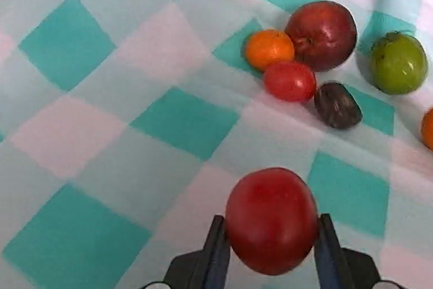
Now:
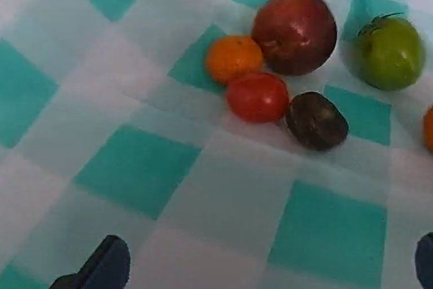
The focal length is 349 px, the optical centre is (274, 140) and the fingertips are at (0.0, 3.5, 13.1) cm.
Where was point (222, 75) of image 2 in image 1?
[259, 61]
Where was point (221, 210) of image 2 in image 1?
[258, 163]
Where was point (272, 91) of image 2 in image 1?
[303, 77]
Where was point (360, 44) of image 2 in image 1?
[373, 53]
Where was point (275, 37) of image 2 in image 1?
[307, 35]
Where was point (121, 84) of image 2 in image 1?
[172, 54]
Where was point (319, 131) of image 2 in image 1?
[340, 113]
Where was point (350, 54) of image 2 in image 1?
[363, 60]
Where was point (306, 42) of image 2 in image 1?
[332, 44]
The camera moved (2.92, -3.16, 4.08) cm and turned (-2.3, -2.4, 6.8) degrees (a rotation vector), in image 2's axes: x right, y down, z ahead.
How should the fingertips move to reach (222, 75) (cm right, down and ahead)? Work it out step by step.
In image 1: (259, 61)
Lens distortion: small
With the camera's turn undone = (259, 61) rotated by (2.3, 2.4, -6.8) degrees = (263, 48)
Disparity in x = 263 - 222 = 41 px
Pixels from centre = 263 - 274 = -11 px
Depth = (focal length · move right - pixels from centre · move ahead) / disparity = (349 · 2.92 - (-11) · 4.08) / 41 = (1019.08 - (-44.88)) / 41 = 1063.96 / 41 = 26.0 cm
Right of the camera = (x - centre x) · depth / focal length = (222 - 274) · 26.0 / 349 = -3.9 cm
Down from the camera = (y - centre y) · depth / focal length = (75 - 140) · 26.0 / 349 = -4.8 cm
Offset = (right, down, depth) - fingertips = (-3.9, -4.8, 26.0) - (0.0, 3.5, 13.1) = (-3.9, -8.3, 12.9) cm
If I closed now, would that point be between the fingertips? no
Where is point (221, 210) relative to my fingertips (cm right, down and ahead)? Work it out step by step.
In image 1: (258, 163)
Lens distortion: small
With the camera's turn undone = (258, 163) rotated by (2.3, 2.4, -6.8) degrees = (275, 150)
Disparity in y = 150 - 210 = -60 px
Pixels from centre = 150 - 140 = 10 px
Depth = (focal length · move down - pixels from centre · move ahead) / disparity = (349 · (-3.16) - 10 · 4.08) / (-60) = (-1102.84 - 40.8) / (-60) = -1143.64 / (-60) = 19.1 cm
Right of the camera = (x - centre x) · depth / focal length = (221 - 274) · 19.1 / 349 = -2.9 cm
Down from the camera = (y - centre y) · depth / focal length = (210 - 140) · 19.1 / 349 = 3.8 cm
Offset = (right, down, depth) - fingertips = (-2.9, 3.8, 19.1) - (0.0, 3.5, 13.1) = (-2.9, 0.3, 6.0) cm
If I closed now, would that point be between the fingertips? no
